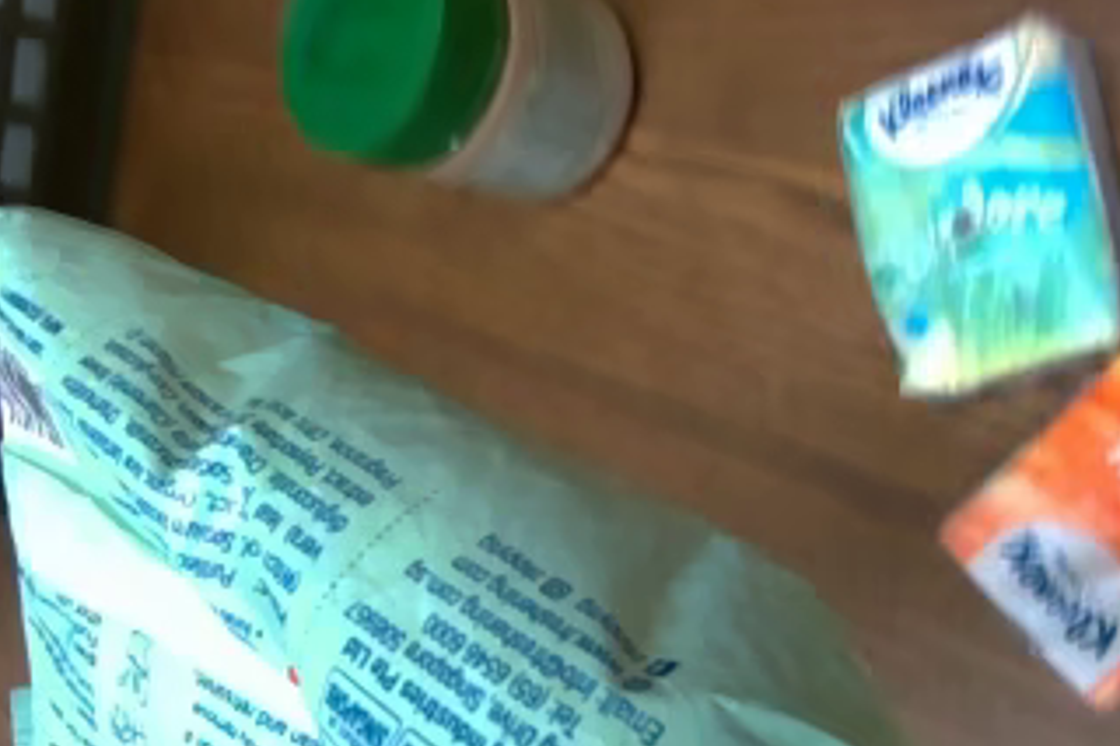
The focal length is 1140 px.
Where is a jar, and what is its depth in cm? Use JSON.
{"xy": [453, 61], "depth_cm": 28.4}
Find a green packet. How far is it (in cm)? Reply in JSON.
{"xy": [376, 621], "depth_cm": 8.2}
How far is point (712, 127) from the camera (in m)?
0.325
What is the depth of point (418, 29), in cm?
28.4
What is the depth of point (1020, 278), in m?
0.243
